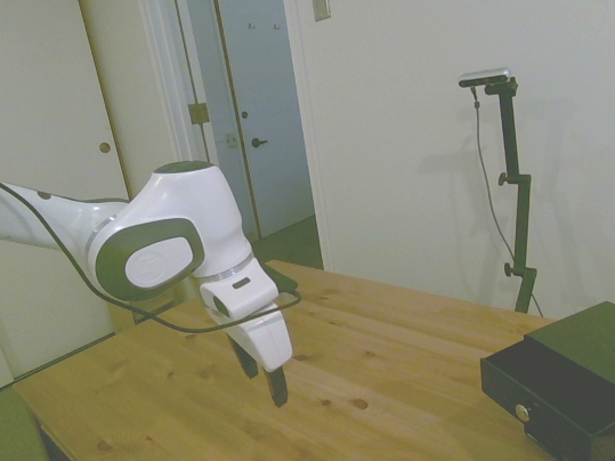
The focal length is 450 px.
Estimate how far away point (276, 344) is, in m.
0.535
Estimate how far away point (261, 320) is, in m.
0.527
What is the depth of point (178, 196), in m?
0.498
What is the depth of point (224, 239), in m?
0.533
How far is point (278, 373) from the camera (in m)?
0.597
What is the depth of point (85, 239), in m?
0.509
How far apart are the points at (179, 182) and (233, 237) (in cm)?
9.3
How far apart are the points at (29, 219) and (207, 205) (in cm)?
19.1
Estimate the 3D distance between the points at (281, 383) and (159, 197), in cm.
29.8
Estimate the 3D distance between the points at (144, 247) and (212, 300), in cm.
12.0
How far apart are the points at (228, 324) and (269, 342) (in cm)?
10.6
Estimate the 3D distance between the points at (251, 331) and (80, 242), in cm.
22.3
